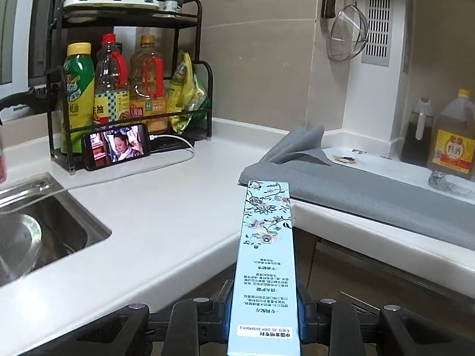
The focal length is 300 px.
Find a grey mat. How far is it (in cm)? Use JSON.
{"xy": [373, 193], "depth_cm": 46.3}
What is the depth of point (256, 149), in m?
0.73
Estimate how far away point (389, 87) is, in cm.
70.0
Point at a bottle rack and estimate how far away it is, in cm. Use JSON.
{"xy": [130, 17], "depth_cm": 54.8}
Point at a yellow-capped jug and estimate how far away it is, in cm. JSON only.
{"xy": [456, 138], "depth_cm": 65.6}
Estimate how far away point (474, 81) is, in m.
0.65
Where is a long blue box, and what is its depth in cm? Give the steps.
Pixel: (266, 260)
Edge pixels: (234, 274), (295, 274)
Apparent size = 295 - 234 = 61 px
Real size ≈ 2.5 cm
Distance = focal length × real size / apparent size = 300 × 2.5 / 61 = 12.3 cm
